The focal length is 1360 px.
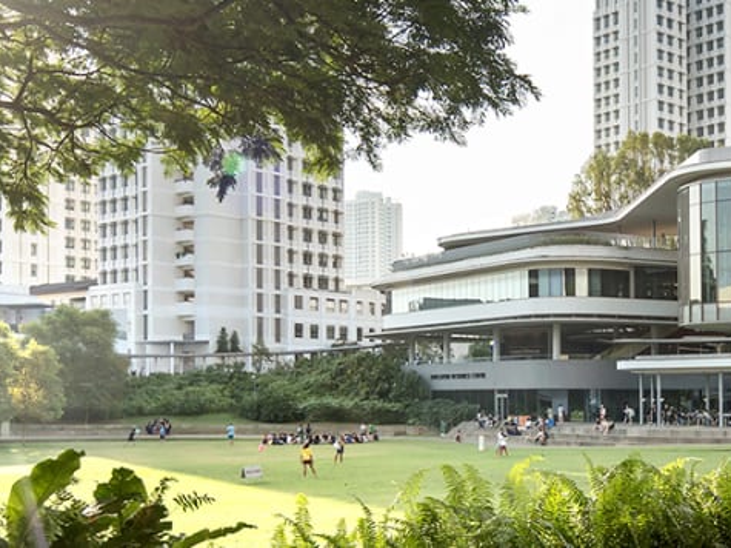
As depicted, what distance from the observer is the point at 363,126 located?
30.9ft

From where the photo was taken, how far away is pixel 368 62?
28.5 ft

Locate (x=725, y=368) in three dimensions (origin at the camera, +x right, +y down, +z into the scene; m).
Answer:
(16.29, 4.28, 61.28)

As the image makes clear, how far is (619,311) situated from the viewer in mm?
72405

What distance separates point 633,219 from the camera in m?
76.7

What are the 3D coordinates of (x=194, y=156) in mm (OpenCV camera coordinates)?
(-1310, -904, 10454)

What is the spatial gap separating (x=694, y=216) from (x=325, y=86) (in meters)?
56.6

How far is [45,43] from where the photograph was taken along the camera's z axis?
31.7 ft

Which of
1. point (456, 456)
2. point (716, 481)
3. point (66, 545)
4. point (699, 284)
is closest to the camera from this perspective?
point (66, 545)

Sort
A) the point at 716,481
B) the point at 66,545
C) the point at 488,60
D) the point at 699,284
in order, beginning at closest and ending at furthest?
the point at 66,545
the point at 716,481
the point at 488,60
the point at 699,284

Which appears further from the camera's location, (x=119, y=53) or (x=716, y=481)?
(x=119, y=53)

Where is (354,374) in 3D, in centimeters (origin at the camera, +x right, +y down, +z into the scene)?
(-62, 591, 7976)

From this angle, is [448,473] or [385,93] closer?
[448,473]

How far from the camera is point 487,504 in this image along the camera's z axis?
667cm

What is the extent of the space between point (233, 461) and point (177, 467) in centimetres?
386

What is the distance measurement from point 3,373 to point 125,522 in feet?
202

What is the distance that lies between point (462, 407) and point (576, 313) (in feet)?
26.3

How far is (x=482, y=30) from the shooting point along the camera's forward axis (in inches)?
326

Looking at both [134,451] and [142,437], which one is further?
[142,437]

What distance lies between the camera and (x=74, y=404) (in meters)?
75.8

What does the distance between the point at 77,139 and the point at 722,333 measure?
6199 centimetres

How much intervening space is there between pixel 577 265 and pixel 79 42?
6457cm

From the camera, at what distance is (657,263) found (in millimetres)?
73440
